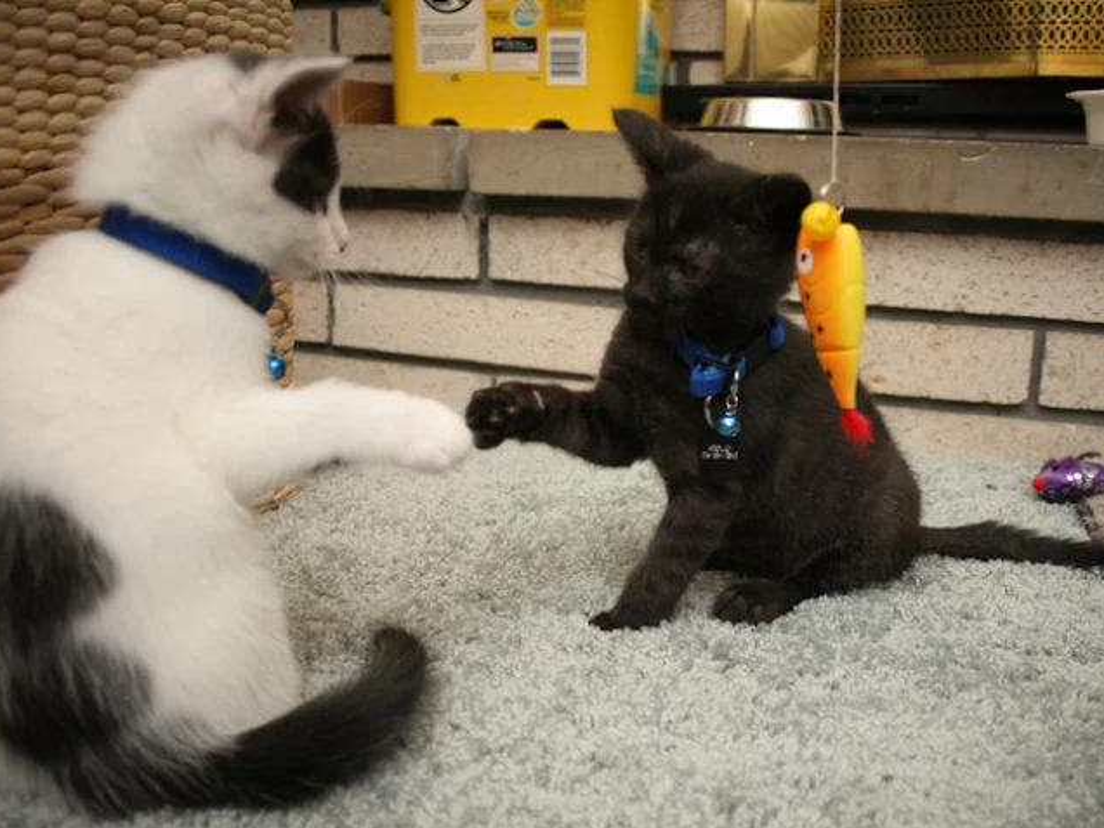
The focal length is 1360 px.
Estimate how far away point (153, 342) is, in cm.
56.9
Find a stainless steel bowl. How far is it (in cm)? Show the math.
Position in the image: (769, 113)
Edge pixels: (703, 113), (834, 115)
Size in pixels = √((834 - 703)² + (115 - 113)²) = 131 px
True size ≈ 9.8 cm
Depth = focal length × true size / size in pixels = 1360 × 9.8 / 131 = 101.7 cm
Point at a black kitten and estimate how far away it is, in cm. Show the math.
Position in the image: (785, 414)
Edge pixels: (618, 111), (868, 580)
Size in pixels = √((868 - 618)² + (580 - 111)²) = 531 px
True size ≈ 27.2 cm
Depth = focal length × true size / size in pixels = 1360 × 27.2 / 531 = 69.7 cm
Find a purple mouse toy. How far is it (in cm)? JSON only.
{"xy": [1084, 479], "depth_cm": 91.3}
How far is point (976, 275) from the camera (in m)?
1.002
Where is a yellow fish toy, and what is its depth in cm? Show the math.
Position in the image: (835, 306)
Edge pixels: (820, 202), (860, 450)
Size in pixels = √((860 - 820)² + (450 - 202)²) = 251 px
True size ≈ 11.9 cm
Depth = focal length × true size / size in pixels = 1360 × 11.9 / 251 = 64.5 cm
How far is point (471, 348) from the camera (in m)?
1.139
